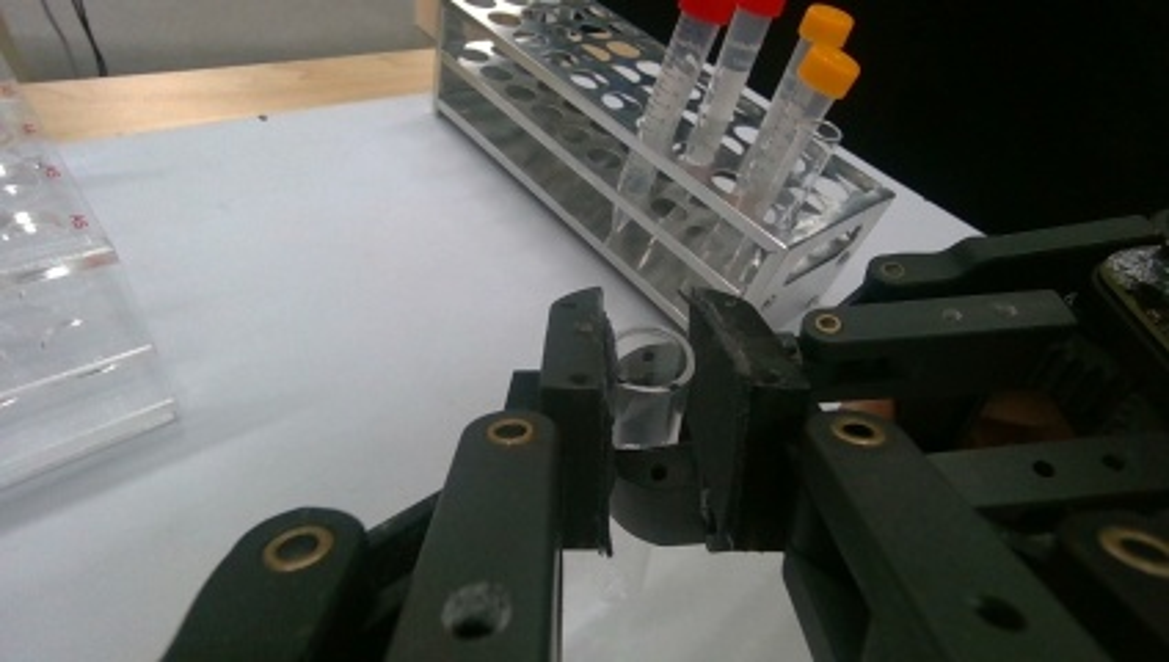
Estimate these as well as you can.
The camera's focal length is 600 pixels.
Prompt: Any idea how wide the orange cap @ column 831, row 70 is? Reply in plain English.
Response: 2.0 cm wide.

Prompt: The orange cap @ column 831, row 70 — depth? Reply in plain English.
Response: 22.2 cm from the camera.

